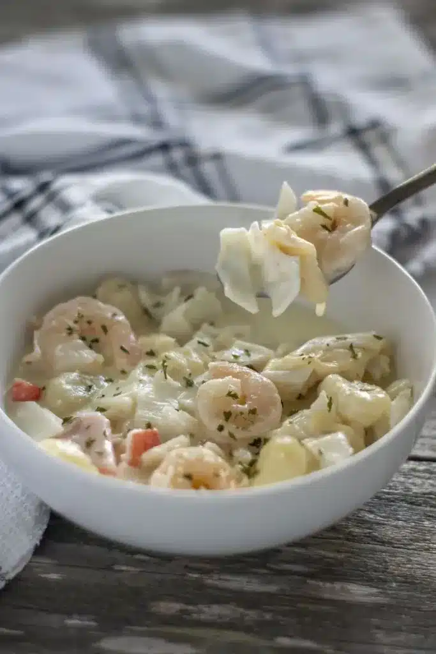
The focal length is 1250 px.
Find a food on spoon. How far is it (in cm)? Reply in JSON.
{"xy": [295, 249], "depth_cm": 43.1}
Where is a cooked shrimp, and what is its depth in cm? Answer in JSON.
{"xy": [85, 338], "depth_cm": 45.7}
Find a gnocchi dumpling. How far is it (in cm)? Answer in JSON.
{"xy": [283, 460], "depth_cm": 38.4}
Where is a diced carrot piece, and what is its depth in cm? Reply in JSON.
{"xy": [140, 444], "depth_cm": 40.3}
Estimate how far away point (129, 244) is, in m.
0.490
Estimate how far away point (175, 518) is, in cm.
36.0
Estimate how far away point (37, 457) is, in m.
0.370
